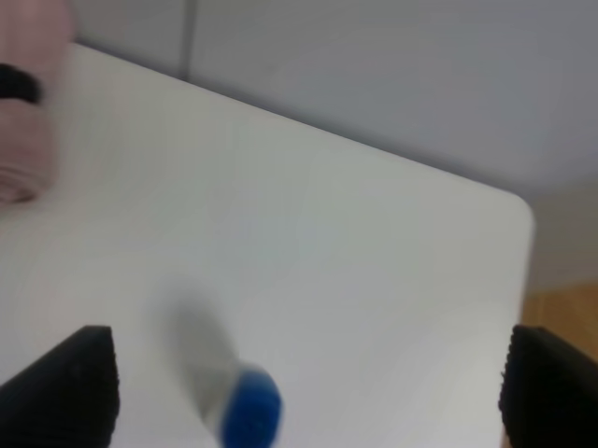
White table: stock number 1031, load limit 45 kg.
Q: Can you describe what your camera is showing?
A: A blurry view of a white tabletop with a white object with a blue top near the bottom, something pink at the upper left, and dark gripper tips at both lower corners.
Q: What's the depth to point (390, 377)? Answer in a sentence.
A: That's 51.7 cm.
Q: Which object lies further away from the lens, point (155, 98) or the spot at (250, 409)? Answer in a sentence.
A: The more distant is point (155, 98).
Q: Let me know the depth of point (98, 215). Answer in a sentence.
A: It's about 48.8 cm away.
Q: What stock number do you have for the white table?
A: The white table's stock number is 1031.
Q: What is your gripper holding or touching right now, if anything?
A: Nothing that can be seen.
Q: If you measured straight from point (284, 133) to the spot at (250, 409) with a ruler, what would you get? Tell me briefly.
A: 29.8 cm
